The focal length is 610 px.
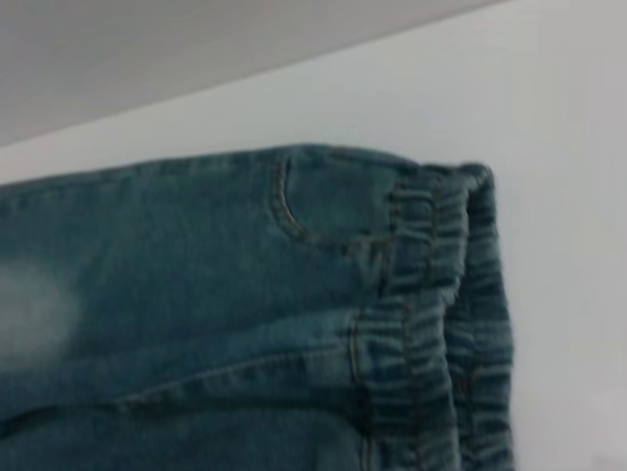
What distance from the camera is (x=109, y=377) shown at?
12.42 inches

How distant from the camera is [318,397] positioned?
0.29 metres

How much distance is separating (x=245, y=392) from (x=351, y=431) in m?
0.06

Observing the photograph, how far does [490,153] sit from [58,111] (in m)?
0.34

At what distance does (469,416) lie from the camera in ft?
0.89

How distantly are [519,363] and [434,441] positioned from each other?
0.05 m

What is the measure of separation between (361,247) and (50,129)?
0.31 meters

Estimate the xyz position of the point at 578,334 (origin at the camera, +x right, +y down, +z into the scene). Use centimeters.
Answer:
(12.0, 4.5, 28.0)

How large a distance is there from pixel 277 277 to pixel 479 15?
230mm

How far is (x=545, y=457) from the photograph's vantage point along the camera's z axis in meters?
0.26

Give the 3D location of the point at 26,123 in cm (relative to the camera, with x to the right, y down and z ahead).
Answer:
(-23.0, -9.0, 49.8)

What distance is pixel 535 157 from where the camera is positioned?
33.8 centimetres

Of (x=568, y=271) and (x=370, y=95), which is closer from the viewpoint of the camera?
(x=568, y=271)

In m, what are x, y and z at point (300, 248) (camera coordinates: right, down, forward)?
(-0.008, 0.007, 0.348)

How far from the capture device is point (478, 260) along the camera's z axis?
309mm

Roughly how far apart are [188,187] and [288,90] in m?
0.10

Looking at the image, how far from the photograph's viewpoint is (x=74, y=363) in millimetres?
327

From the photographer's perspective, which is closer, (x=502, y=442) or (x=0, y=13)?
(x=502, y=442)

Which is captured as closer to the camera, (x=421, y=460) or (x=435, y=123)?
(x=421, y=460)

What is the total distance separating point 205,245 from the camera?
14.79 inches

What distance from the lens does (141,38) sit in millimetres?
428
